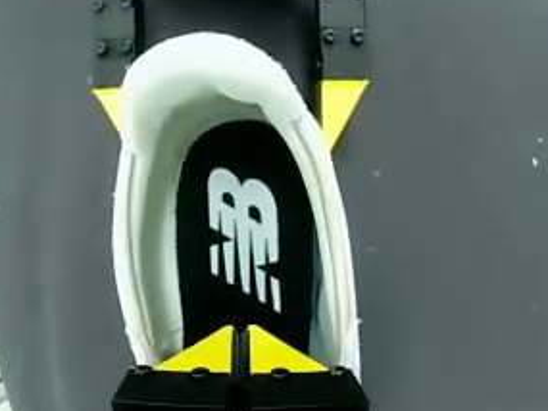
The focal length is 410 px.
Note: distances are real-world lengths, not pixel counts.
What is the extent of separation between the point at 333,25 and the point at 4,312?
0.249 metres

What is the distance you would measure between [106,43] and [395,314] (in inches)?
7.77

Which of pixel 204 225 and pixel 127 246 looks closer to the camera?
pixel 127 246

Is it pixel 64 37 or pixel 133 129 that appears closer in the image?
pixel 133 129

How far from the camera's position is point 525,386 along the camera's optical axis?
207 mm

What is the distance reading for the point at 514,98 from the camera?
20.3 centimetres

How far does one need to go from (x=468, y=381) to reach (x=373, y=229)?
11.4cm

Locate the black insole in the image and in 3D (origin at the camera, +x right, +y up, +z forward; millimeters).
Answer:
(245,235), at (-12, -12, 164)

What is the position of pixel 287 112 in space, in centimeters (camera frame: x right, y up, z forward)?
(0.4, 2.4, 10.4)

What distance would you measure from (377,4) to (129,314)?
198 mm

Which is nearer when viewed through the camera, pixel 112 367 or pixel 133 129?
pixel 133 129

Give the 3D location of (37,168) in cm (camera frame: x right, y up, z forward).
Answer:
(-13.7, 2.1, 20.8)

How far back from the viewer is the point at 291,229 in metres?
0.163

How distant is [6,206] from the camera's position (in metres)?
0.209

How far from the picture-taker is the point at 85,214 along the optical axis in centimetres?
20.8

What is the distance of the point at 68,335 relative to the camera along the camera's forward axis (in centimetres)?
21.0

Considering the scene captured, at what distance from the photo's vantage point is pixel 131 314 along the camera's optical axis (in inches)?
4.79

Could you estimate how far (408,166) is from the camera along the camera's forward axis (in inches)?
8.06
